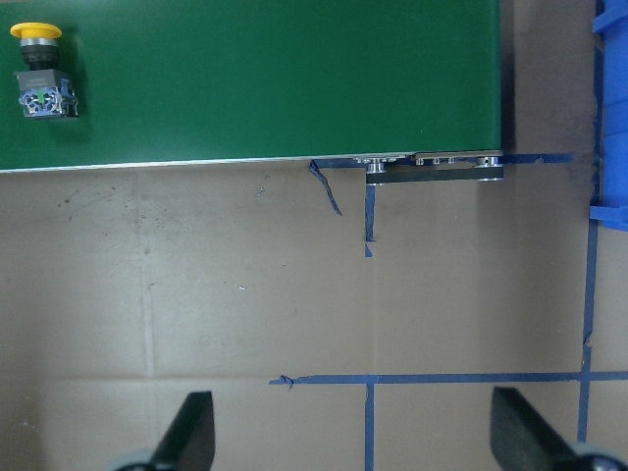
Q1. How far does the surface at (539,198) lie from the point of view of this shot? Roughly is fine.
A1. About 48 centimetres.

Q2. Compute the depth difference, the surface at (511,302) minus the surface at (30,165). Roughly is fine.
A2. About 7 centimetres.

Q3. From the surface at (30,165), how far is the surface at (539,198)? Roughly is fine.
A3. About 51 centimetres.

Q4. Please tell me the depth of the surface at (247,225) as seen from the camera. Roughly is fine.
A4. About 50 centimetres.

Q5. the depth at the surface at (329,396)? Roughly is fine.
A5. About 51 centimetres.

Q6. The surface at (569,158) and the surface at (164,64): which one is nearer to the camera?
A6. The surface at (164,64).

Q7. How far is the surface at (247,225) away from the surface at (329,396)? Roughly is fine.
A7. About 21 centimetres.

